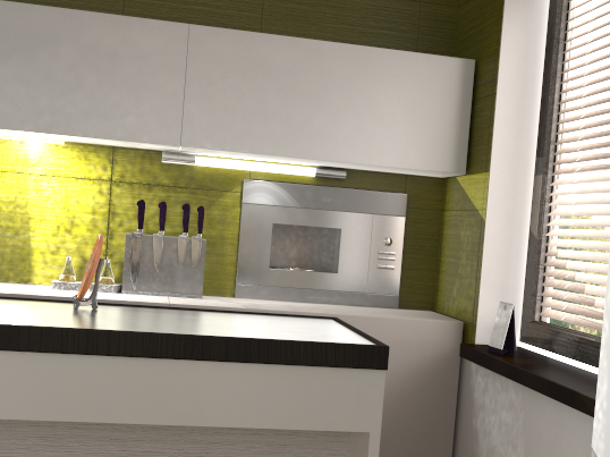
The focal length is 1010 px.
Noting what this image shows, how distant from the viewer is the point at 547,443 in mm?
2840

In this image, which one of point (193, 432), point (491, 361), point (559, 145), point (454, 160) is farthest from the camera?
point (454, 160)

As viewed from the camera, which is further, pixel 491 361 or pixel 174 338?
pixel 491 361

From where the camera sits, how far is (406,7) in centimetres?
408

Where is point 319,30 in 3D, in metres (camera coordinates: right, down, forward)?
(0.06, -0.78, 4.02)

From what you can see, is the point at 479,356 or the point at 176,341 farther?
the point at 479,356

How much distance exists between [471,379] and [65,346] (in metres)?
1.84

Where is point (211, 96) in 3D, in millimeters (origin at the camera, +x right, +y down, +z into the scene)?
(-328, -464, 3632)

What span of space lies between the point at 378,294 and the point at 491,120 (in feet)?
2.92

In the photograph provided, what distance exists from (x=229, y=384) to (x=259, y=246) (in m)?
1.84

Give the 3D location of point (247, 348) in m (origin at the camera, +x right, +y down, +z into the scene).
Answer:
(-0.12, 0.26, 2.17)

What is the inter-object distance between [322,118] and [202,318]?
51.5 inches

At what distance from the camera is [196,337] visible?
84.7 inches

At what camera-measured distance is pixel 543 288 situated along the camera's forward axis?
3.47 metres

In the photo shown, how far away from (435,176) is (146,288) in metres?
1.22

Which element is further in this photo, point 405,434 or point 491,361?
point 405,434

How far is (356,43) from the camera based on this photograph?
4046 mm

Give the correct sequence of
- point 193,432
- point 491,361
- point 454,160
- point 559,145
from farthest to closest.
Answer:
point 454,160, point 559,145, point 491,361, point 193,432

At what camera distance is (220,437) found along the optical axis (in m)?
2.37

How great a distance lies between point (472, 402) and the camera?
3.53 m

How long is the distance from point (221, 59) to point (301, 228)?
0.76m

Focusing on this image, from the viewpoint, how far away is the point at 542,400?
290 centimetres

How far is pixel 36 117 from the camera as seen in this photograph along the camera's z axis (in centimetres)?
355
